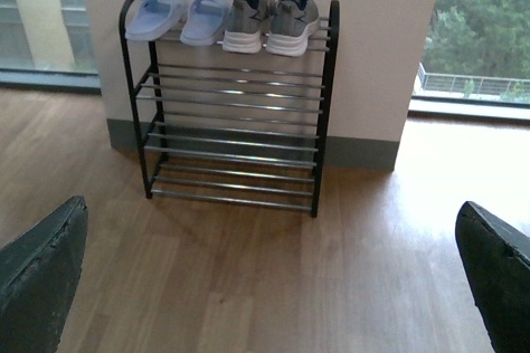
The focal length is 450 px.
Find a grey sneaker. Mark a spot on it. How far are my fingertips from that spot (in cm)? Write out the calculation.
Where the fingertips would meet: at (271, 212), depth ≈ 10.0 cm
Grey sneaker: at (254, 6), depth ≈ 99.3 cm
Forward = object depth − fingertip depth = 99.3 − 10.0 = 89.3 cm
Right of the fingertips ≈ 3.3 cm
Down from the fingertips ≈ -26.0 cm
Total distance = √(forward² + right² + down²) = √(89.3² + 3.3² + (-26.0)²) = 93.1 cm
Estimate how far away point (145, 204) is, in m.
1.27
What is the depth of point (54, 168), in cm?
147.8
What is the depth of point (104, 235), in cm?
117.7
